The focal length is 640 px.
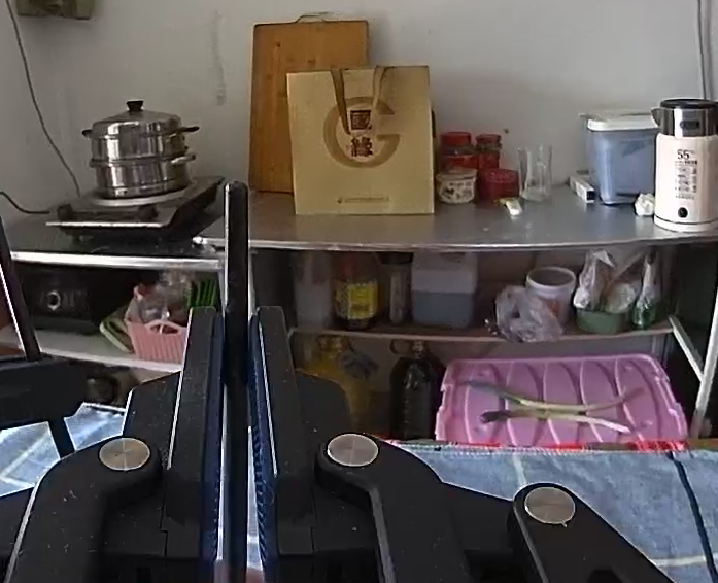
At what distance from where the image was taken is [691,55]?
1.391 meters

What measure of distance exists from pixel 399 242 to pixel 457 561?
45.42 inches

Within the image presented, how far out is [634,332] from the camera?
1.483 meters

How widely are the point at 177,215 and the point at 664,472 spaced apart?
3.686 feet

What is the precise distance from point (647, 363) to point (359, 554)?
5.083 feet

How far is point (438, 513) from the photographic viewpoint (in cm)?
7.6

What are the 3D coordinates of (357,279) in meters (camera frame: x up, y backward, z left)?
(0.029, -1.593, 0.003)

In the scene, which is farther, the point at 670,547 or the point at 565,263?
the point at 565,263

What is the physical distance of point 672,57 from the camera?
140.2 centimetres

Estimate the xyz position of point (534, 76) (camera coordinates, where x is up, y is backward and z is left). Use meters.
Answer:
(0.508, -1.477, -0.452)

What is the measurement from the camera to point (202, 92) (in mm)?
1629

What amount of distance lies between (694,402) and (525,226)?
0.581 m

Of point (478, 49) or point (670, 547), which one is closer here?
point (670, 547)

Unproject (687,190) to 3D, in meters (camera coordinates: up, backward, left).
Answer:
(0.159, -1.090, -0.637)

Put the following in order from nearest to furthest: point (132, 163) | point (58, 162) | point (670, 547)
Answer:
point (670, 547), point (132, 163), point (58, 162)

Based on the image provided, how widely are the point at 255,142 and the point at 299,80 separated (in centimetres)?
34.7

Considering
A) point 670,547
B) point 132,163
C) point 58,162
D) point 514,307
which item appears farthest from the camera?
point 58,162

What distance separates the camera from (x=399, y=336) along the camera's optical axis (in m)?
1.603

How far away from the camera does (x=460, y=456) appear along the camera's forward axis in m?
0.600

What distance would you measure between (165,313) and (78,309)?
30.0 centimetres

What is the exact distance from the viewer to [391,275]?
160.0 centimetres

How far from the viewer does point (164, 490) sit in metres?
0.078

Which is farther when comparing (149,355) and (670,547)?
(149,355)
